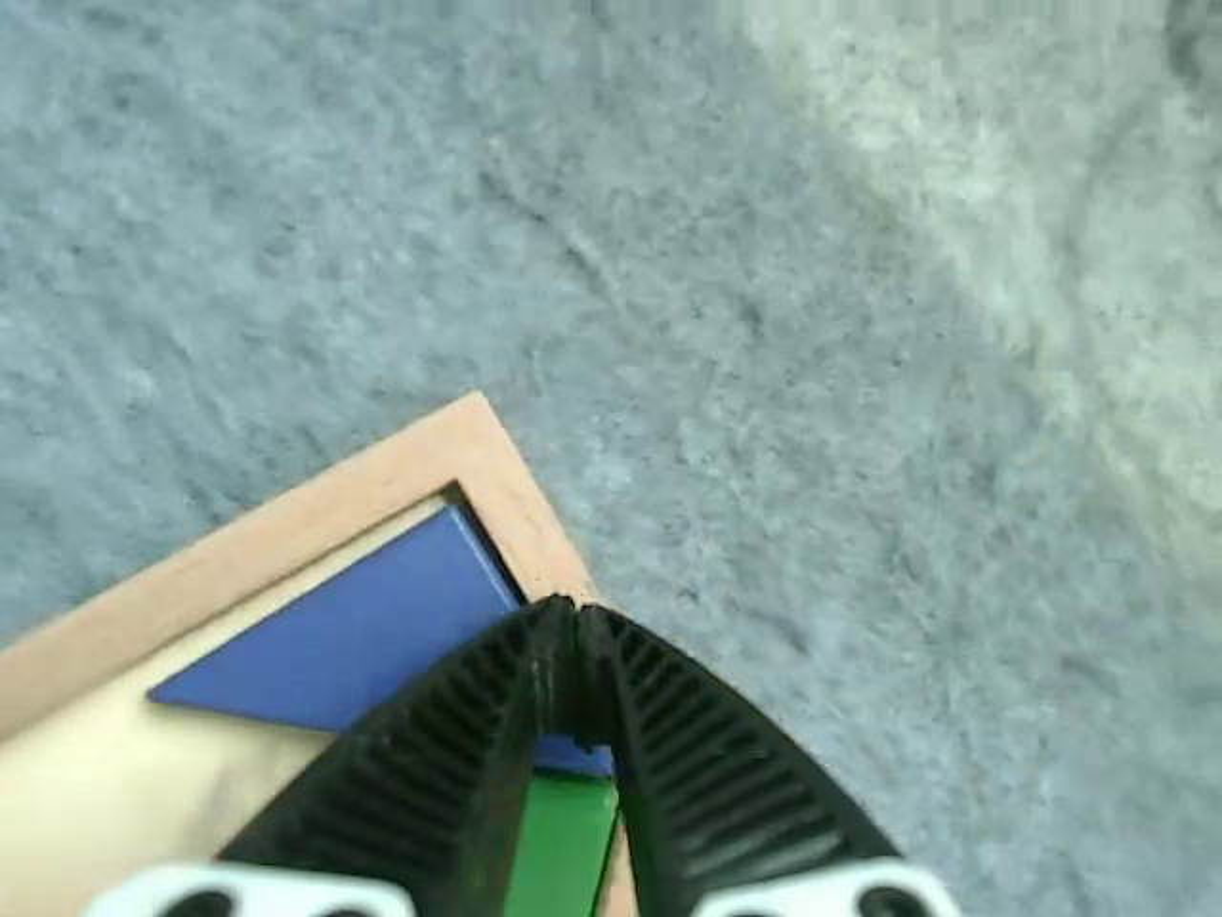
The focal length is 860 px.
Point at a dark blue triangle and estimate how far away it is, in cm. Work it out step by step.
Position in the image: (354, 640)
Opposite edges: (239, 713), (489, 558)
Size in the image = √((489 - 239)² + (713 - 558)²) = 294 px
Physical size ≈ 3.9 cm
Depth = focal length × physical size / size in the image = 860 × 3.9 / 294 = 11.4 cm
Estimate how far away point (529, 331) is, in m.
0.138
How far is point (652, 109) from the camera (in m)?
0.145
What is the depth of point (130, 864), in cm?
11.8
